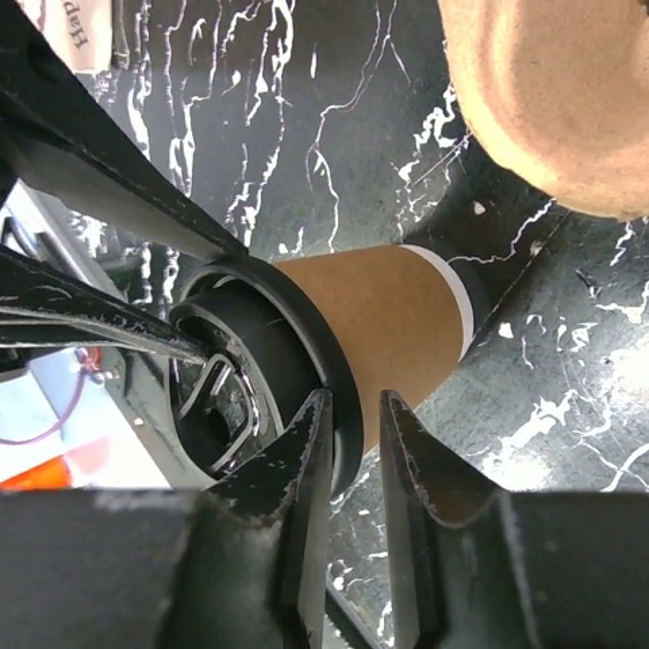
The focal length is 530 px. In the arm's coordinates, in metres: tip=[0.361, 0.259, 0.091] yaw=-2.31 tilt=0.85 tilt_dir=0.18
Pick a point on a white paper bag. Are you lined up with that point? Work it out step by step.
White paper bag: at (75, 26)
Where the gripper would land, going straight down: (506, 316)
Gap right in the picture ≈ -0.291 m
Gap up in the picture ≈ 0.126 m
Picture right, in the arm's axes = (cos(yaw), sin(yaw)) = (cos(-2.31), sin(-2.31)) = (-0.674, -0.739)
Picture up, in the arm's axes = (-sin(yaw), cos(yaw)) = (0.739, -0.674)
Move = gap right · picture right + gap up · picture up = -0.291 · (-0.674, -0.739) + 0.126 · (0.739, -0.674) = (0.289, 0.130) m
New position = tip + move = (0.361, 0.259) + (0.289, 0.130) = (0.650, 0.389) m
Distance to move = √(0.289² + 0.130²) = 0.317 m
Lined up (within 0.02 m)? 0.317 ≥ 0.02, so no
